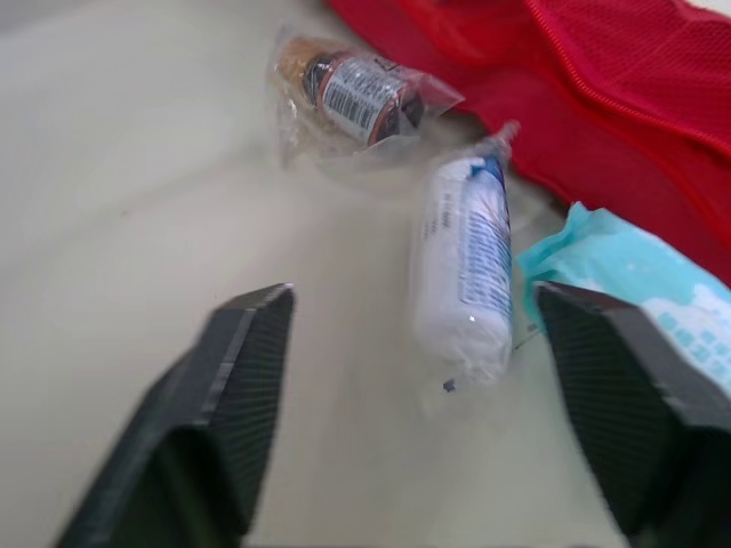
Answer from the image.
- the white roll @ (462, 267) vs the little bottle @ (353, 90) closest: white roll
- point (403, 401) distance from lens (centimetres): 13.2
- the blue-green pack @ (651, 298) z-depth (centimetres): 12.9
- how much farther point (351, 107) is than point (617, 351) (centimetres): 10.3
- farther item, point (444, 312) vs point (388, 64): point (388, 64)
